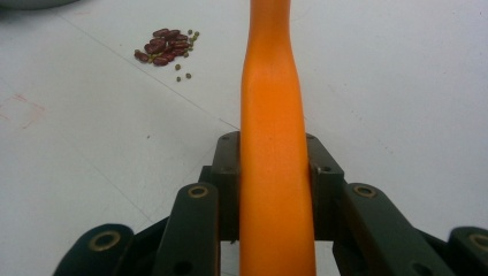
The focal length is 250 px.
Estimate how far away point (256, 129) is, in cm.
8.7
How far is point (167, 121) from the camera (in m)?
0.21
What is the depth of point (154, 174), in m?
0.19
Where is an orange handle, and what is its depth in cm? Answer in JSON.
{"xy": [276, 221], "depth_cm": 7.3}
